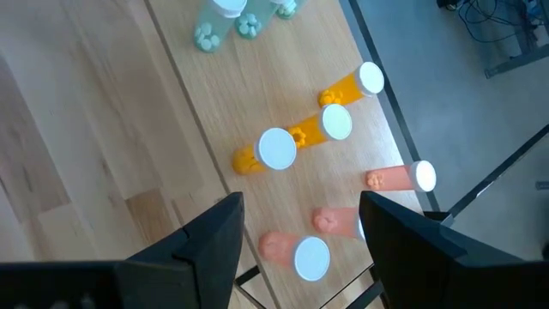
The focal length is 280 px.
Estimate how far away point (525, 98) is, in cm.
277.6
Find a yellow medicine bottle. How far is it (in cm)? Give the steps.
Position in the image: (363, 82)
Opposite edges: (343, 77), (357, 99)
Apparent span = √((357 - 343)² + (99 - 77)²) = 26 px
True span ≈ 2.3 cm
Depth = focal length × true span / apparent span = 280 × 2.3 / 26 = 24.8 cm
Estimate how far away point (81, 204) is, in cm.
29.0
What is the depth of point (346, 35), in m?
0.306
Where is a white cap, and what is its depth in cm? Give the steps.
Position in the image: (311, 257)
Opposite edges: (312, 237), (312, 281)
Apparent span = 281 - 237 = 44 px
True span ≈ 2.6 cm
Depth = focal length × true span / apparent span = 280 × 2.6 / 44 = 16.5 cm
